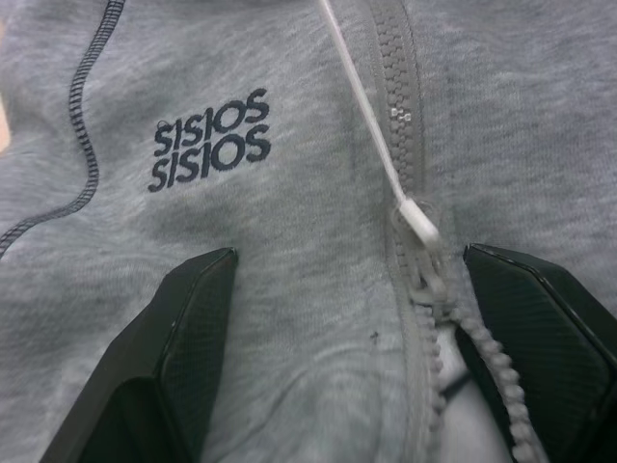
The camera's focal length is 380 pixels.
Q1. In terms of depth, which comes first from the camera: the chest logo at (213, 140) or the zipper slider at (424, 275)?
A1. zipper slider

Q2. the depth at pixel (275, 408) (cm)? Digits only.
A2. 8.1

Q3. Checking: how far is pixel (64, 97) from my camera right now (cm)? Digits only.
A3. 12.9

